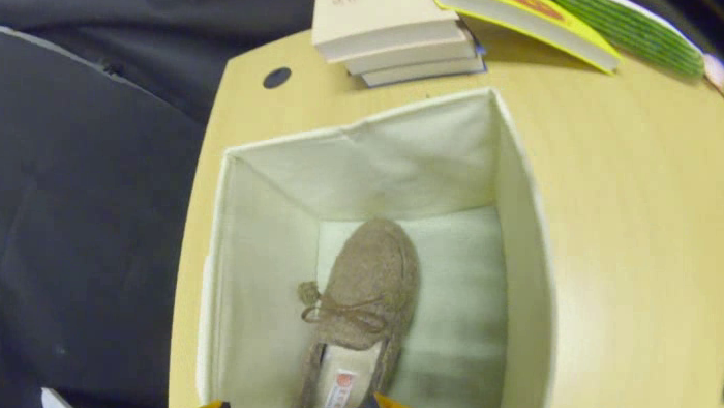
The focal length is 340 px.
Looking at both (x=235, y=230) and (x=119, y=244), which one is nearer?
(x=235, y=230)

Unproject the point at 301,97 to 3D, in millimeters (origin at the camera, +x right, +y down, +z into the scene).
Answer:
(-86, -195, 508)

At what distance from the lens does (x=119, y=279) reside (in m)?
0.684

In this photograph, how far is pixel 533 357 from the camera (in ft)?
0.491

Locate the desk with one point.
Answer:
[617, 233]

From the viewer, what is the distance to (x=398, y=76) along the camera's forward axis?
16.97 inches

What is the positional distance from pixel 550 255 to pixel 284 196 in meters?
0.219

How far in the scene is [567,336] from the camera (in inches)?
9.79

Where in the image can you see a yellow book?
(512, 6)

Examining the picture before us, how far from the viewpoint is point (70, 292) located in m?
0.567

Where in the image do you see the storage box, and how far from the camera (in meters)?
(523, 233), 0.188 meters

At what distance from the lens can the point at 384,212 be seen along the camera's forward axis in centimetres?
33.2

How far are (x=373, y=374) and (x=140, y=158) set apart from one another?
81.0 cm

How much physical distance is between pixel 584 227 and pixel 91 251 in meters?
0.938

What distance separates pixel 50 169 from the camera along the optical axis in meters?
0.527

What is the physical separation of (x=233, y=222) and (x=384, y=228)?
0.464ft

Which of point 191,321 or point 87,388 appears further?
point 87,388

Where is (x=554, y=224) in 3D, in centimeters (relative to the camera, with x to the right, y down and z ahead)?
(19.3, 1.0, 30.0)

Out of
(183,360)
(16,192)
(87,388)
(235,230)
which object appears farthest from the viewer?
(87,388)

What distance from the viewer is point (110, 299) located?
0.655m
